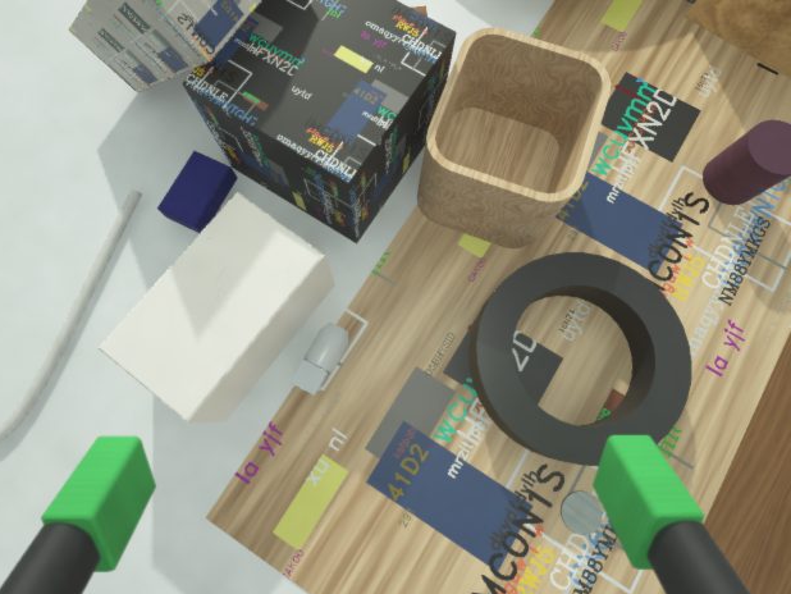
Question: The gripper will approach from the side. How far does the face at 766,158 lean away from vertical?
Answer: 90°

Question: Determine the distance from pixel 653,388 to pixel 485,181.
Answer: 0.14 m

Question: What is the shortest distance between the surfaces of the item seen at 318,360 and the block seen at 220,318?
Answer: 0.01 m

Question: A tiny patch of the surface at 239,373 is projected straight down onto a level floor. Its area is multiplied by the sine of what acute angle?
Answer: 0°

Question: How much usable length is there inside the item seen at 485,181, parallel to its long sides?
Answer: 0.08 m

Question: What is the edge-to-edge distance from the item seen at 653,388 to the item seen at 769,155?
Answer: 0.09 m

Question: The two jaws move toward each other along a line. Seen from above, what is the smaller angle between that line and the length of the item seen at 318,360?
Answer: 62°

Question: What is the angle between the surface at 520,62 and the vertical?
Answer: 0°

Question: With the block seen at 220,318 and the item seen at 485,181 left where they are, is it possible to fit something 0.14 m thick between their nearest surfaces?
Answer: Nope

